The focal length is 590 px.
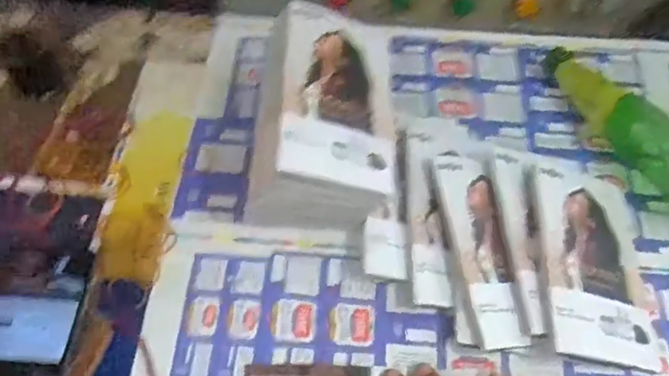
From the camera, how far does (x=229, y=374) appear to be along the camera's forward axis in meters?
0.464

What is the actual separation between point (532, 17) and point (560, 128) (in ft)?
0.597

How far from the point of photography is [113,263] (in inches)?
19.80

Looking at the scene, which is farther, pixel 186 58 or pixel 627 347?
pixel 186 58

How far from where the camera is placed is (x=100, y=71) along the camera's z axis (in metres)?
0.631

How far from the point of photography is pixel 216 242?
0.527 m

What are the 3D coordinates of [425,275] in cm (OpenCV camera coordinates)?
(7.7, 7.4, 49.7)

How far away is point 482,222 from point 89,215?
352 millimetres

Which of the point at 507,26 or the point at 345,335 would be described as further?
the point at 507,26

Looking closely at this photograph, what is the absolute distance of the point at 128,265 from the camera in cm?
50.5

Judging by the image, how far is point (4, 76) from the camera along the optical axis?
60.1 centimetres

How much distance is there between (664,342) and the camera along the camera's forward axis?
491 mm

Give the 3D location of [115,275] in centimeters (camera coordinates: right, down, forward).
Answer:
(-18.9, 7.5, 49.9)

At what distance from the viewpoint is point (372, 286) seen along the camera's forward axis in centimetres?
50.6

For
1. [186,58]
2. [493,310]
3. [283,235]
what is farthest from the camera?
[186,58]

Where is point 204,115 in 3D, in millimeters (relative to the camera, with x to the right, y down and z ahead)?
(-134, -75, 603)

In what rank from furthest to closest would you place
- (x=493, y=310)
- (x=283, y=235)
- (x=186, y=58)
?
(x=186, y=58) > (x=283, y=235) > (x=493, y=310)

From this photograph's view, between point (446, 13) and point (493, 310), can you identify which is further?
point (446, 13)

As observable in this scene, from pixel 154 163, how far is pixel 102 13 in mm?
236

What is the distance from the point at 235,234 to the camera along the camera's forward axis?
20.95 inches

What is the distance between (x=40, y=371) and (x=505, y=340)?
0.349 metres

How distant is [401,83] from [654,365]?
0.364 meters

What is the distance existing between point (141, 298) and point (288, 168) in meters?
0.174
